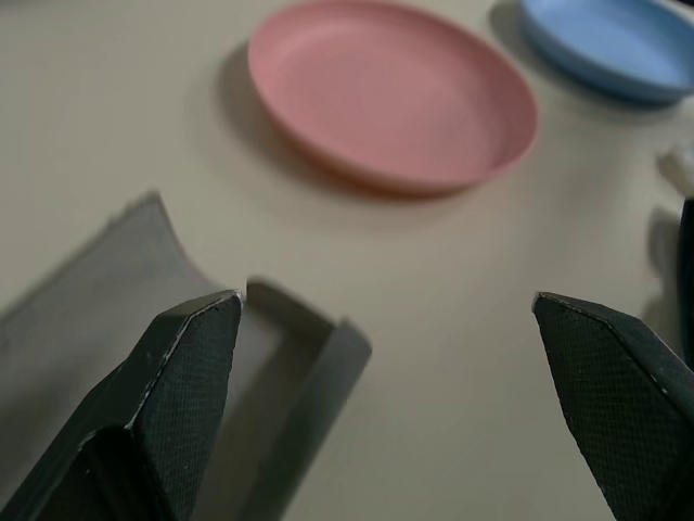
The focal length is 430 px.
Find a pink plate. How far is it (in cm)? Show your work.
Pixel: (388, 91)
Edge pixels: (251, 40), (527, 150)
Size in the image = sqrt((527 - 251)**2 + (150 - 40)**2) = 297 px
True size ~ 18.7 cm
Depth = focal length * true size / size in the image = 430 * 18.7 / 297 = 27.1 cm
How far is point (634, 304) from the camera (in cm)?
22.2
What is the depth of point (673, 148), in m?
0.302
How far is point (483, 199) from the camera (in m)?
0.248
